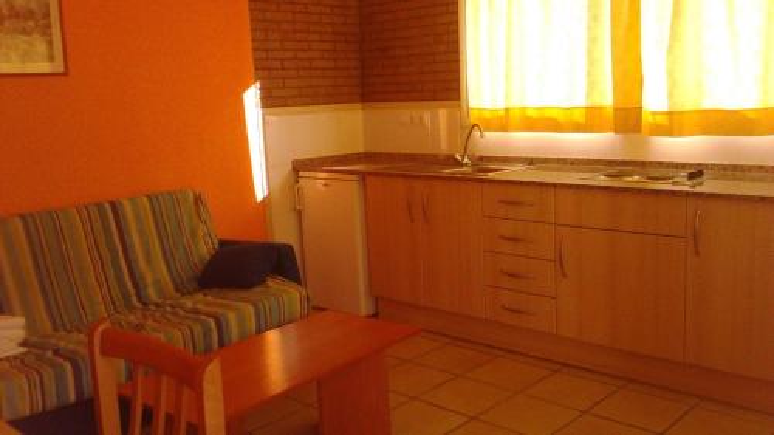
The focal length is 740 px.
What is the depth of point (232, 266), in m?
3.48
